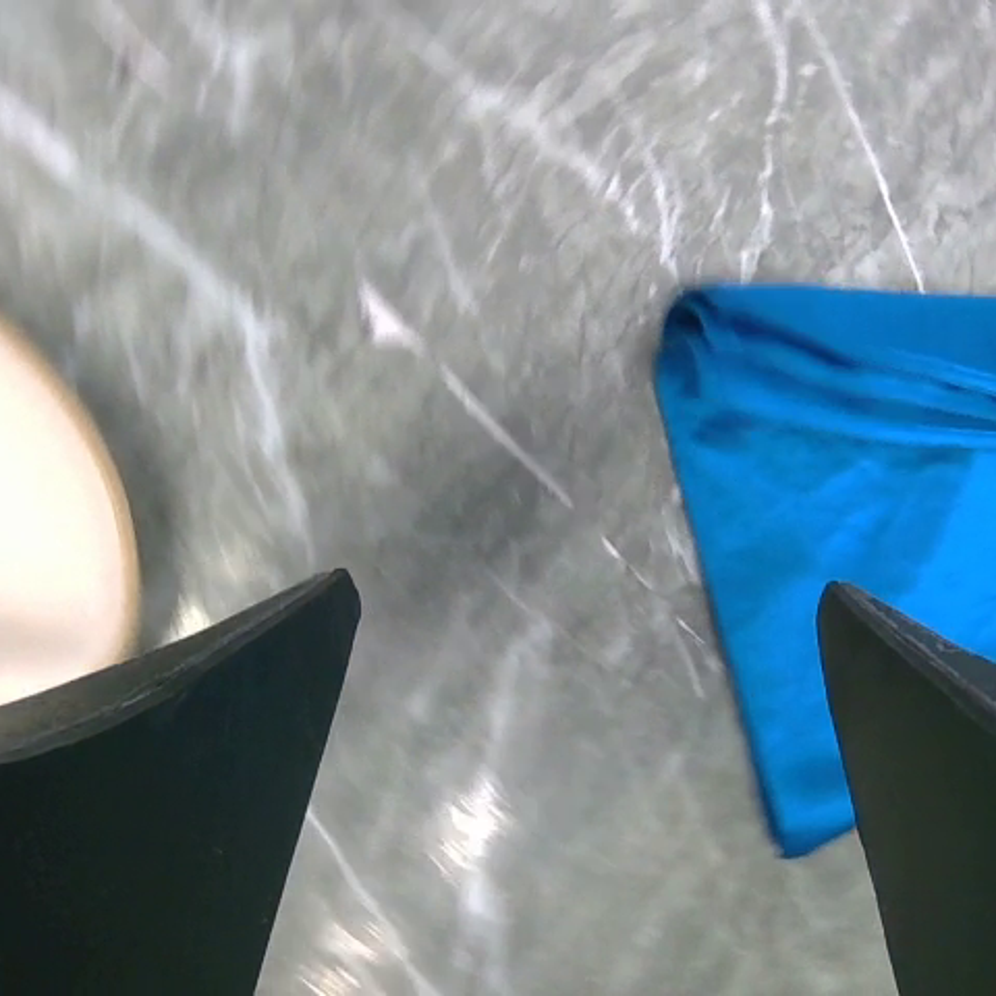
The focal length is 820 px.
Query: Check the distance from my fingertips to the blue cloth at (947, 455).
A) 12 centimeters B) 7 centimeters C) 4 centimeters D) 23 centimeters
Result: D
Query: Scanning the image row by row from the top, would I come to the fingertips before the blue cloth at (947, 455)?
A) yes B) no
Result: B
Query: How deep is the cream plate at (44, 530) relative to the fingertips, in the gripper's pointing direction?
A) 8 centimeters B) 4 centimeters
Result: B
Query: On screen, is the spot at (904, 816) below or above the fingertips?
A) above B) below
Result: B
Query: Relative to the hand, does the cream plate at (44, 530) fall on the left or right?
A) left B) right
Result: A
